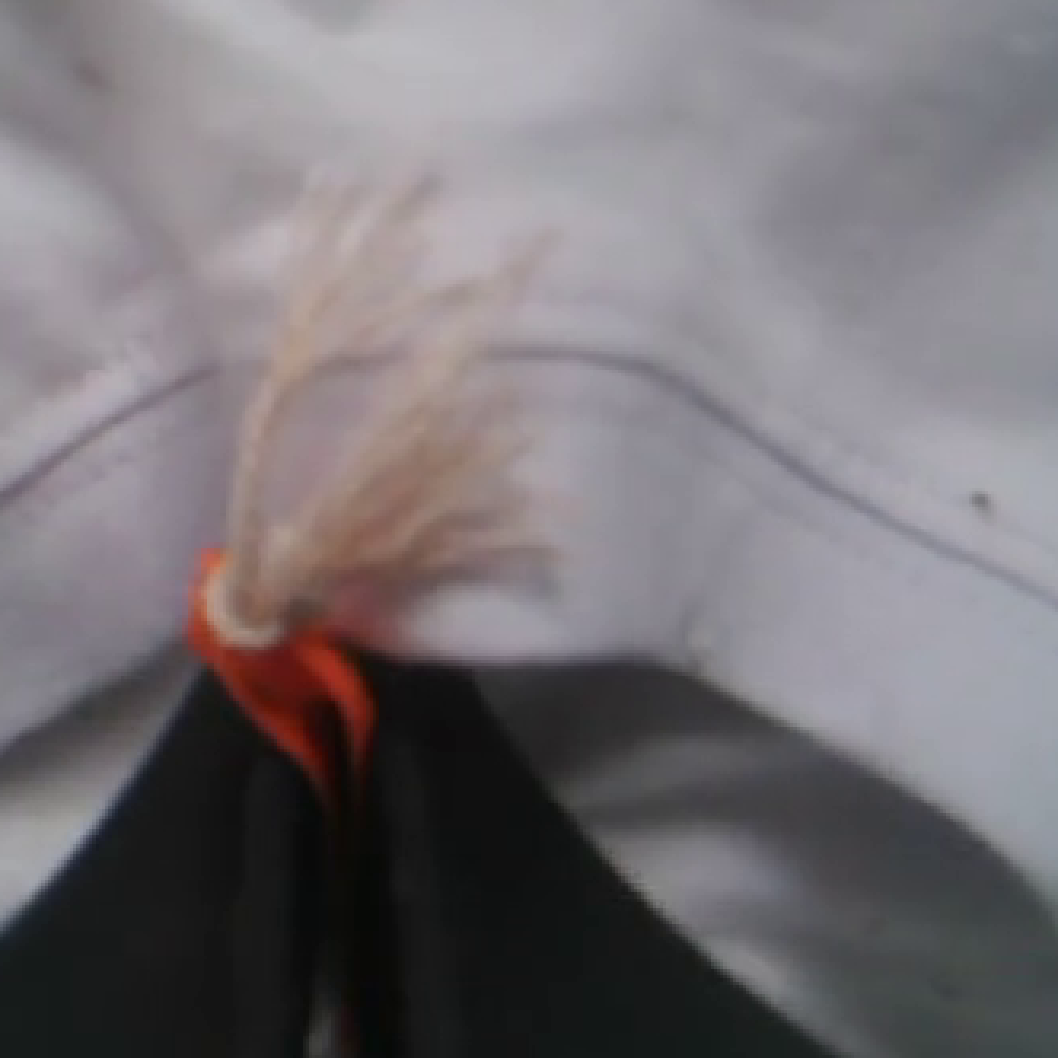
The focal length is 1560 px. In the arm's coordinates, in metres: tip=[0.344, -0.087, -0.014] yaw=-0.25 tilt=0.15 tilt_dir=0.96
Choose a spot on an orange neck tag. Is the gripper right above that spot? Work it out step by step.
Orange neck tag: pixel (282, 680)
Spot straight below the gripper: (338, 679)
Error right in the picture ≈ -0.005 m
Error up in the picture ≈ 0.011 m
Picture right, in the arm's axes = (cos(yaw), sin(yaw)) = (cos(-0.25), sin(-0.25)) = (0.969, -0.247)
Picture up, in the arm's axes = (-sin(yaw), cos(yaw)) = (0.247, 0.969)
Move = error right × picture right + error up × picture up = -0.005 × (0.969, -0.247) + 0.011 × (0.247, 0.969) = (-0.002, 0.012) m
New position = tip + move = (0.344, -0.087) + (-0.002, 0.012) = (0.342, -0.075) m
Distance to move = √((-0.002)² + 0.012²) = 0.012 m
Lined up (within 0.02 m)? 0.012 < 0.02, so yes
